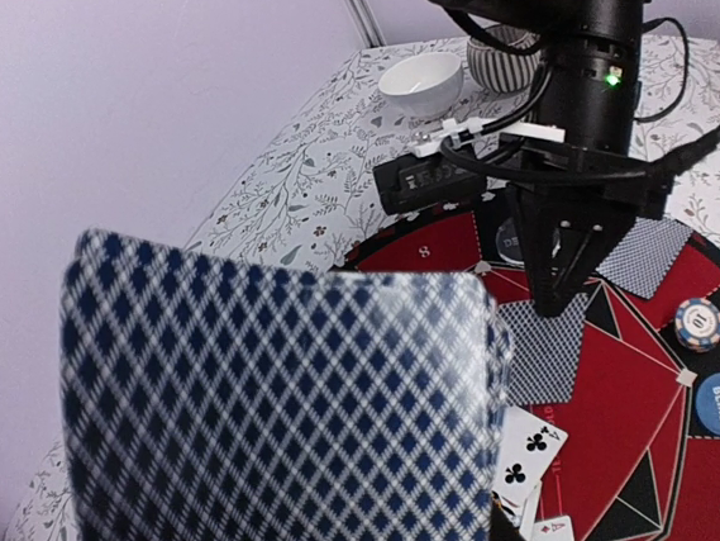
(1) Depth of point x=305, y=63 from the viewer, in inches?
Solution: 29.3 inches
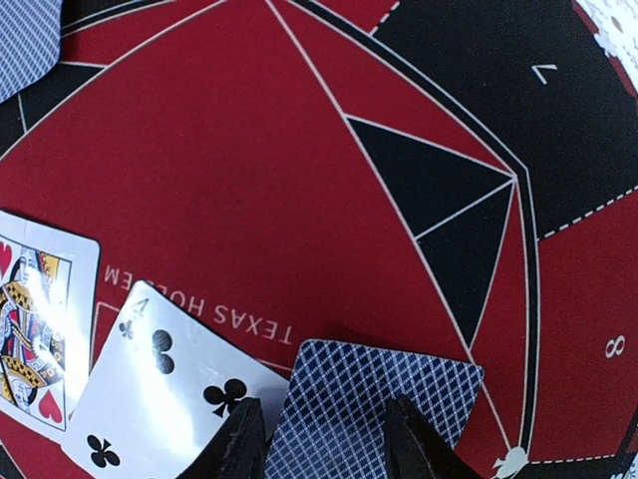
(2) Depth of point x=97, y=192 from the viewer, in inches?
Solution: 3.7 inches
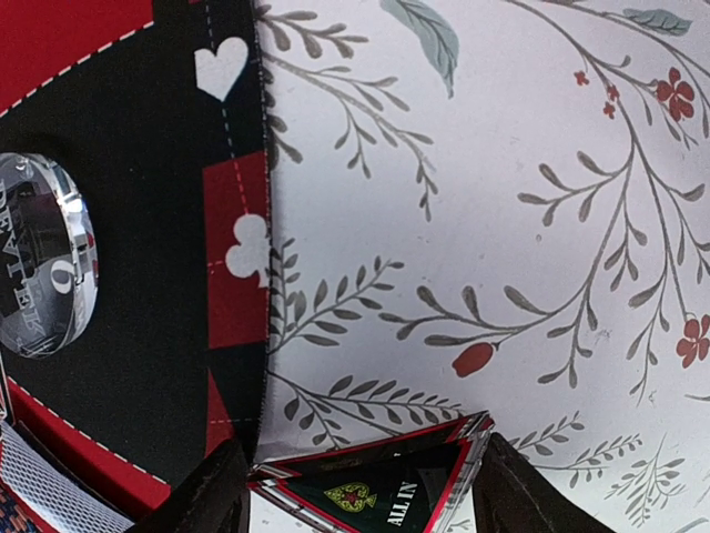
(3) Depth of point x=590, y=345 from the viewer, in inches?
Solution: 3.4 inches
